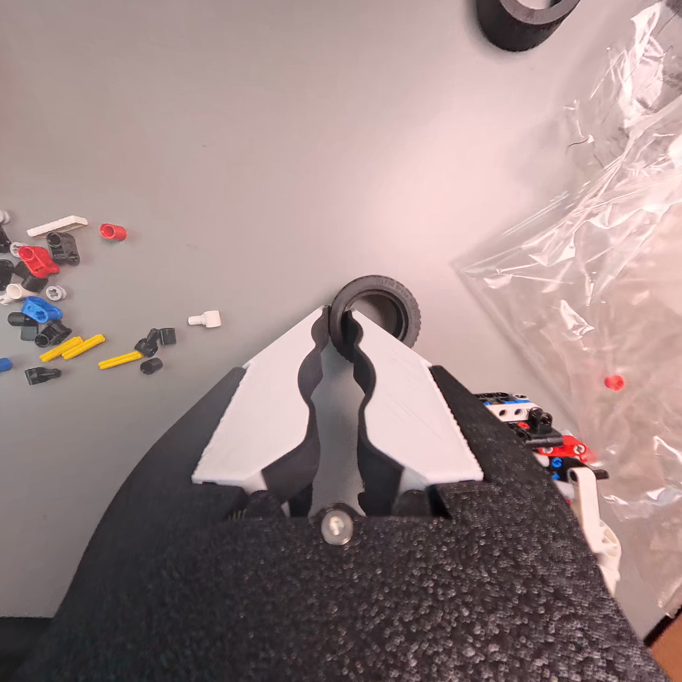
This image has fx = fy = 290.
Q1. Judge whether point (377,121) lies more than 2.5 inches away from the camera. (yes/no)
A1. Yes.

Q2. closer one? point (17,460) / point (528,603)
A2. point (528,603)

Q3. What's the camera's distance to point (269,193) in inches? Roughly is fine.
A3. 6

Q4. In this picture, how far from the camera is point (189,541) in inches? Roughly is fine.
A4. 2

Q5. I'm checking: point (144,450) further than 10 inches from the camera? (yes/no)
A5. No.

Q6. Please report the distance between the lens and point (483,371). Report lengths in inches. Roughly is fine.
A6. 7

